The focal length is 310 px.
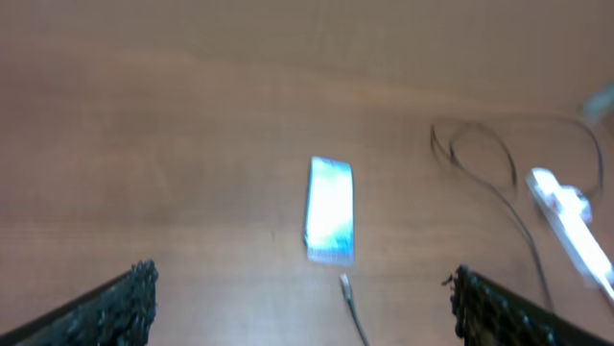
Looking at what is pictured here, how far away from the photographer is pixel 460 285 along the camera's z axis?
9.3 centimetres

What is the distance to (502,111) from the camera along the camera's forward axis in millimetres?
809

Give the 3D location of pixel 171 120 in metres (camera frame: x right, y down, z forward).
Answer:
(-0.234, -0.091, 0.531)

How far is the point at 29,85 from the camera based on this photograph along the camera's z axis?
0.501 m

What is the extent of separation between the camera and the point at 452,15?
0.612 meters

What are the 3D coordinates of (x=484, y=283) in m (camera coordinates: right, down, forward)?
(0.047, 0.029, 0.081)

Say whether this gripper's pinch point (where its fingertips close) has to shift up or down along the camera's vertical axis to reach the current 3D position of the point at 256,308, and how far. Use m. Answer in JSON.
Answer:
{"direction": "down", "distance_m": 0.139}

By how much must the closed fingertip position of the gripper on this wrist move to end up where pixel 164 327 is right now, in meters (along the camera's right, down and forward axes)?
(-0.167, 0.146, 0.267)

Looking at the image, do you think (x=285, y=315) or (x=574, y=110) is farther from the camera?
(x=574, y=110)

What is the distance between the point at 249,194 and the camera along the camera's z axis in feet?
1.603

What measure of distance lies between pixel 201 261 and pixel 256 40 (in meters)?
0.430

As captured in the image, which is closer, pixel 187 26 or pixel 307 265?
pixel 307 265

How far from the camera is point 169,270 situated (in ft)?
1.305

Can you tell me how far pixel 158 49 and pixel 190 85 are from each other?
104 millimetres

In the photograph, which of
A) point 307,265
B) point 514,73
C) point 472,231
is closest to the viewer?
point 307,265

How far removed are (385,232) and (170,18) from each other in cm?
53.5

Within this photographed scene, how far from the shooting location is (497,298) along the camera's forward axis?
0.075 metres

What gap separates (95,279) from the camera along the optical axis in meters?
0.372

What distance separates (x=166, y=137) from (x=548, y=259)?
0.708 meters

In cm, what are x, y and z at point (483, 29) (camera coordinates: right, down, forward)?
(36.4, -30.0, 64.2)

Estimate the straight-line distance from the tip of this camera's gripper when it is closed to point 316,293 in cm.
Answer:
35.8

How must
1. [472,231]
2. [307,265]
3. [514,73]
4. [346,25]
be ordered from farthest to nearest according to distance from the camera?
[514,73] > [346,25] > [472,231] > [307,265]

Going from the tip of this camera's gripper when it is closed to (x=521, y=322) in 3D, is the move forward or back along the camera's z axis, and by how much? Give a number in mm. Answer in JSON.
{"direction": "back", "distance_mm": 29}

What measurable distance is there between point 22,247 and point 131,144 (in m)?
0.189

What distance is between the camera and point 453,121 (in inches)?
28.74

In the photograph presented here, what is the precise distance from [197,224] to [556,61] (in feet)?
2.828

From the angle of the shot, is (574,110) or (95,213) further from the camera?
(574,110)
